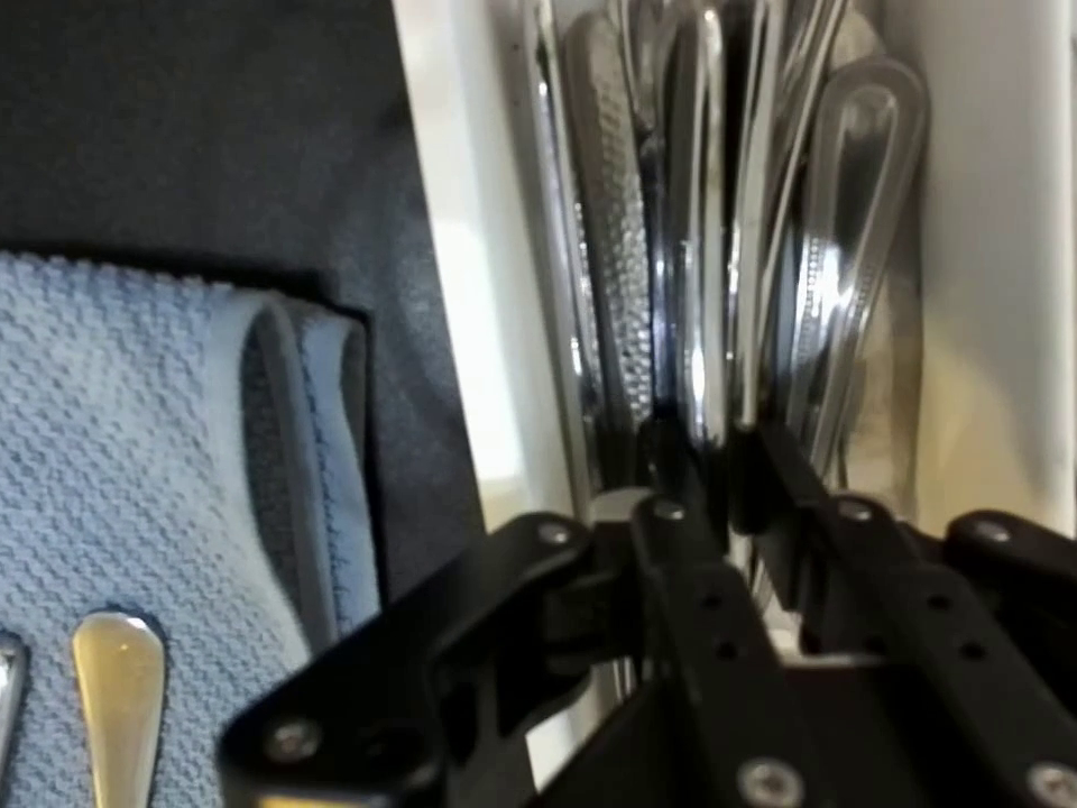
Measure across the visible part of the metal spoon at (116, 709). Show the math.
True size ≈ 1.8 cm
Opposite edges: (83, 709), (162, 709)
Size in pixels = 162 - 83 = 79 px
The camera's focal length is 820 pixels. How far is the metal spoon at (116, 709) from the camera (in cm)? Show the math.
Distance from the camera = focal length · true size / size in pixels = 820 · 1.8 / 79 = 18.7 cm
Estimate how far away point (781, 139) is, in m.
0.16
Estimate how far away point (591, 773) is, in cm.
8.1
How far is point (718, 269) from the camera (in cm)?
15.8
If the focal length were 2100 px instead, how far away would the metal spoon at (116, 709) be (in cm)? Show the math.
Distance from the camera = focal length · true size / size in pixels = 2100 · 1.8 / 79 = 47.8 cm
